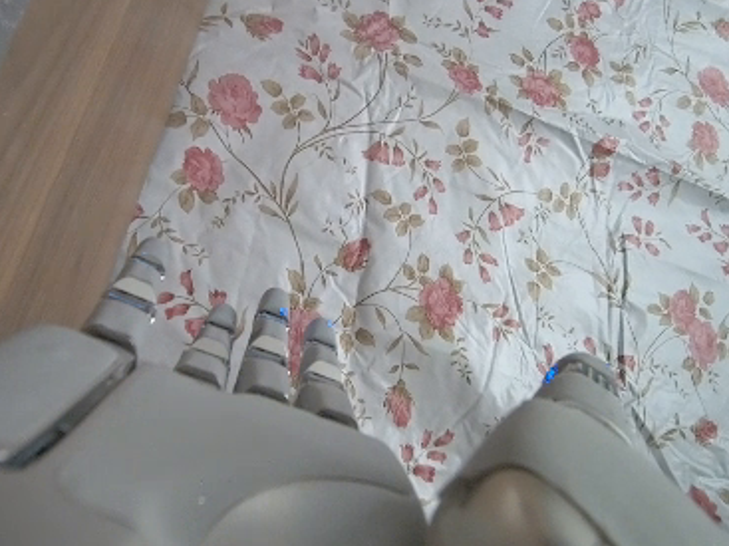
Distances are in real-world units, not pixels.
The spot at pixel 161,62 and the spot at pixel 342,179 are 23 cm apart.
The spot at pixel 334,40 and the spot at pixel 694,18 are 59 cm apart.
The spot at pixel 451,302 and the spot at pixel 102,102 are 41 cm apart.
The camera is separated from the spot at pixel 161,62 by 40 cm.
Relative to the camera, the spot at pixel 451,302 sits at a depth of 55 cm.
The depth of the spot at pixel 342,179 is 54 cm.
